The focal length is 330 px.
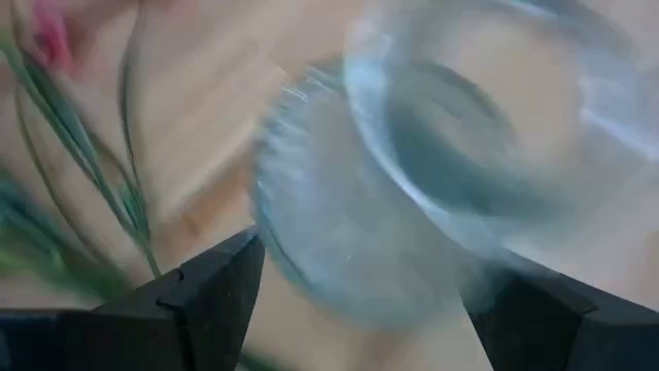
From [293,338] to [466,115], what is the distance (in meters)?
0.135

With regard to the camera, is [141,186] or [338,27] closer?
[141,186]

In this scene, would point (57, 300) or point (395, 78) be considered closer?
point (57, 300)

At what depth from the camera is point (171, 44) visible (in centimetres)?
15.5

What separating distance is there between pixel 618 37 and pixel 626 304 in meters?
0.203

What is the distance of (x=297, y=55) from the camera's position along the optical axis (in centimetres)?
16.3

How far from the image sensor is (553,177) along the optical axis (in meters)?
0.171

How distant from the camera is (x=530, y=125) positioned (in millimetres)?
174

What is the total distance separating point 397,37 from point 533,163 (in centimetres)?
9.5

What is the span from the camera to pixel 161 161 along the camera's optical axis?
0.476ft

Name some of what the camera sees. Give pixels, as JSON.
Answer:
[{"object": "clear glass vase", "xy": [412, 175]}]

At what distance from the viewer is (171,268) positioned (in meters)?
0.138

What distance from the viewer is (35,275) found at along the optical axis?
0.131 metres

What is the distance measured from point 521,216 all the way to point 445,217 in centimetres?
4.0

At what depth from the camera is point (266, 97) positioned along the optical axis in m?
0.157

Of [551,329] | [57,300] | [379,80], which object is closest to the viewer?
[551,329]

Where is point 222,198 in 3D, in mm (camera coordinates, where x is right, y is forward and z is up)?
(-48, 146, -5)

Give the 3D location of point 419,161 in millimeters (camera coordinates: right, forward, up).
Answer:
(43, 164, 13)
